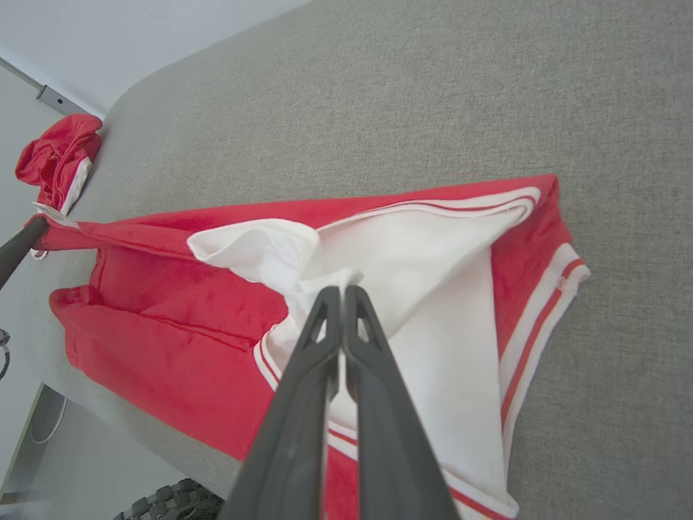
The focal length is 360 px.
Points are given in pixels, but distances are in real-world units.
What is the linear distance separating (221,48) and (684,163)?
0.486m

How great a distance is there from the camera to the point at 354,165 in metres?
0.234

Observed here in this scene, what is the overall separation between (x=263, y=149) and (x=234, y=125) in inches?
2.40

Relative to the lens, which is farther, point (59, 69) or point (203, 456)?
point (59, 69)

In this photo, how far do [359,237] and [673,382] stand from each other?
0.465 ft

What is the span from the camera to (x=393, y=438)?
61 millimetres

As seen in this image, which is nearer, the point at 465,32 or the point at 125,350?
the point at 465,32

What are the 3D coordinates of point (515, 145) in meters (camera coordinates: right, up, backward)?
(0.090, 0.061, -0.185)

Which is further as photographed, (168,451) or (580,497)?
(168,451)

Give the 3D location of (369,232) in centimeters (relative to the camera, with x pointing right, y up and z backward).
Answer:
(1.1, 1.4, -18.0)

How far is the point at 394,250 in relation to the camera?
0.544 ft

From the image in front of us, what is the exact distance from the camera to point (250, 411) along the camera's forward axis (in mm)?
212

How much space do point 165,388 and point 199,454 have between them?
0.053 metres

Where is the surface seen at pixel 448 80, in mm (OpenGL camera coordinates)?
(65, 114, -222)

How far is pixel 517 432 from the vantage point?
0.150m

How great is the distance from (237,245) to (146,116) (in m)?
0.406

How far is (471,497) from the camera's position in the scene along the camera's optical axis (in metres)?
0.134

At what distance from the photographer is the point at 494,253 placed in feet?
0.533

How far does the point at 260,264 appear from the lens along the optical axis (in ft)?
0.557

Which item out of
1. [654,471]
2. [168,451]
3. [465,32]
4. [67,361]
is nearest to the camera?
[654,471]

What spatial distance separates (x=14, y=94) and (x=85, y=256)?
30.80 inches

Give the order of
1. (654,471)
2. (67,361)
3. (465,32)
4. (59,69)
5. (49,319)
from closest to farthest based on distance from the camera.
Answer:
(654,471), (465,32), (67,361), (49,319), (59,69)

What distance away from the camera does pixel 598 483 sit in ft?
0.434
